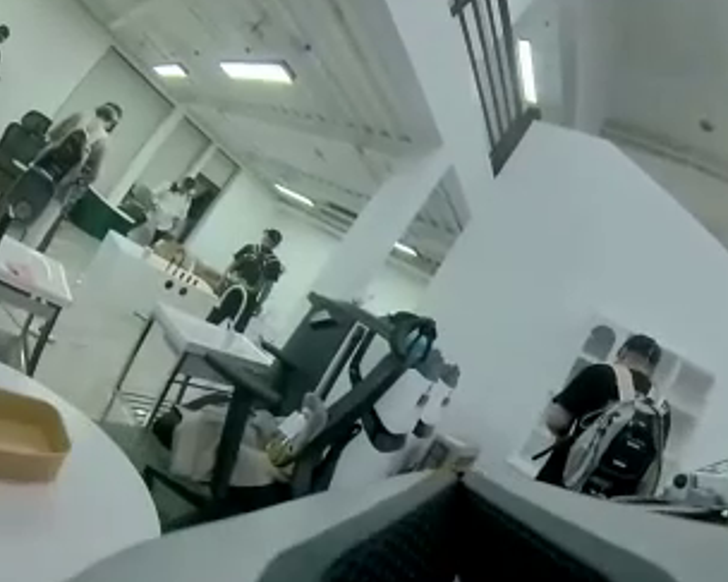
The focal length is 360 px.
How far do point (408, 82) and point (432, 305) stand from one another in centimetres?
167.5

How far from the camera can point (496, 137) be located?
131.39 inches

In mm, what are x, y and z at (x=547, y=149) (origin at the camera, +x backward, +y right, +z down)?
(-3051, 1700, -1392)

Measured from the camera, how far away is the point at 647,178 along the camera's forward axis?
97.09 inches

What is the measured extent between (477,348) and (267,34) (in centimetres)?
331.6

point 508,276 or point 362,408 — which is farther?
point 508,276

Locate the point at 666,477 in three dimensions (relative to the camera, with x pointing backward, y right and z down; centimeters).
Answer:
(-159.2, 182.6, 119.7)

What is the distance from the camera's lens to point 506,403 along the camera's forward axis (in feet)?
7.510

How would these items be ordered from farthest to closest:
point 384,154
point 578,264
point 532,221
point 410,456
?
point 384,154
point 532,221
point 578,264
point 410,456

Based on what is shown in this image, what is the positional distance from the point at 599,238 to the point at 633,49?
10.410ft

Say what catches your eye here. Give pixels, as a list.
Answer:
- small tan container (3, 427)

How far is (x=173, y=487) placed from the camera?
48.36 inches

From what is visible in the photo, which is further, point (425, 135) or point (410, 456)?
point (425, 135)

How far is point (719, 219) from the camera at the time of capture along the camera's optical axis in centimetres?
427.9

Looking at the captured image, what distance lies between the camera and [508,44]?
8.889ft

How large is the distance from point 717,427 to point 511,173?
2714mm

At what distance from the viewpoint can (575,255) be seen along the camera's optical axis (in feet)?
8.165

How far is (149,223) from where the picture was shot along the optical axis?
4.796 meters
